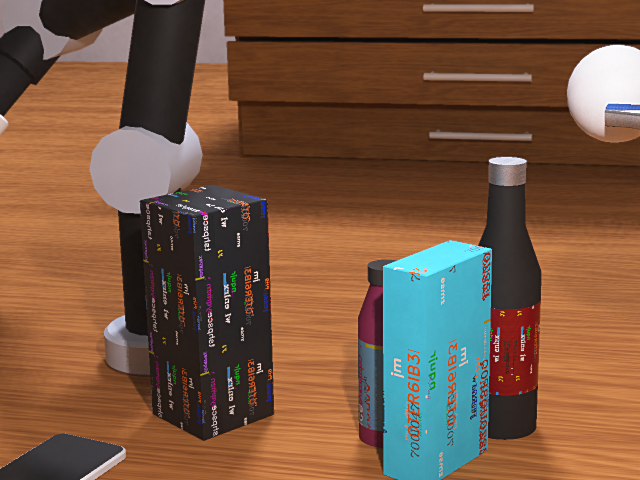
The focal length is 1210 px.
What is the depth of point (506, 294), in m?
0.98
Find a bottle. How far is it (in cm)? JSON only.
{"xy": [512, 304], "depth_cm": 97.9}
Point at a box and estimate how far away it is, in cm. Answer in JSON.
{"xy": [208, 309], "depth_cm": 99.4}
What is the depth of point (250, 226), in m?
1.01
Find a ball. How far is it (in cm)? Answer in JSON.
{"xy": [603, 88], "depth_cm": 80.9}
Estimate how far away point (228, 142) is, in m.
2.24
